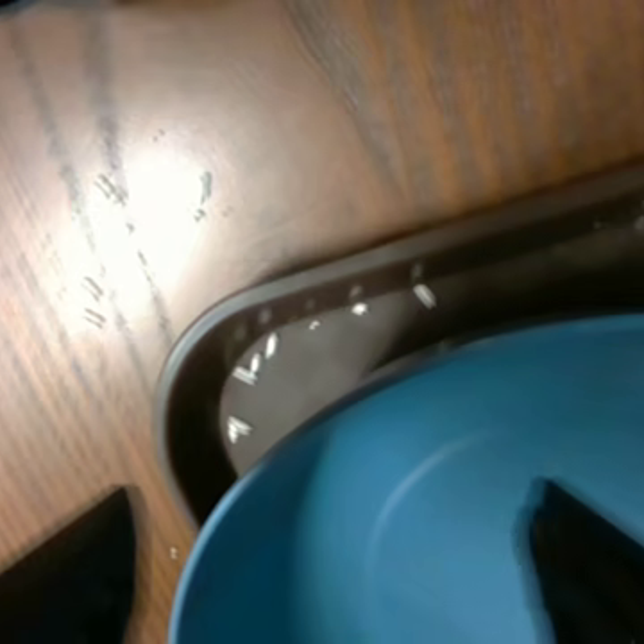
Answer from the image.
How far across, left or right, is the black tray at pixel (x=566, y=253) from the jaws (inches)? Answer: Right: 2.3 in.
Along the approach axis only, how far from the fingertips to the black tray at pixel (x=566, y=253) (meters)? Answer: Around 0.061 m.
